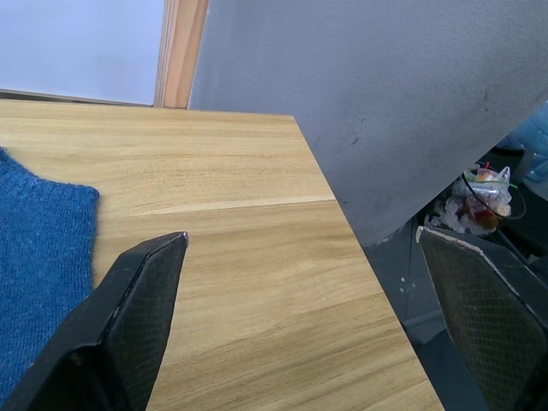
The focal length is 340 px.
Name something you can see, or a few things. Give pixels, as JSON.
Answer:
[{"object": "blue sock", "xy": [38, 258]}]

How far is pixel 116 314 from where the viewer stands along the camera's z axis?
0.204 ft

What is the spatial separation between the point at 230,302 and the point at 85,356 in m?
0.11

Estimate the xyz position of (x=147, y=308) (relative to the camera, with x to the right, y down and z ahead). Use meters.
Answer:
(-0.028, 0.023, 0.073)

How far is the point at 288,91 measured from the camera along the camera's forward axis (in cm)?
57.4

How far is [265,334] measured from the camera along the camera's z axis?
0.528ft

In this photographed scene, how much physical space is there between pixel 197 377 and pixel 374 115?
638 mm

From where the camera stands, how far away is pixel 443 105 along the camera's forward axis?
691 mm

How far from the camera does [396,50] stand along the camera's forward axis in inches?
22.24

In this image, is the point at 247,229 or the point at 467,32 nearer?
the point at 247,229

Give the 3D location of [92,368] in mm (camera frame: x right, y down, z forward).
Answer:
(-32, 29, 58)

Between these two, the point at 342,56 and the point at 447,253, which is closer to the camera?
the point at 447,253

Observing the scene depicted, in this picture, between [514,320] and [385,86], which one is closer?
[514,320]

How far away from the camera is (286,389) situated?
0.15m

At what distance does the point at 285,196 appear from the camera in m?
0.23

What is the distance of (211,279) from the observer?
171 millimetres

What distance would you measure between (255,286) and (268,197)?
6.7 centimetres

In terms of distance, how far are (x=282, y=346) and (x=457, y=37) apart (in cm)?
61.3
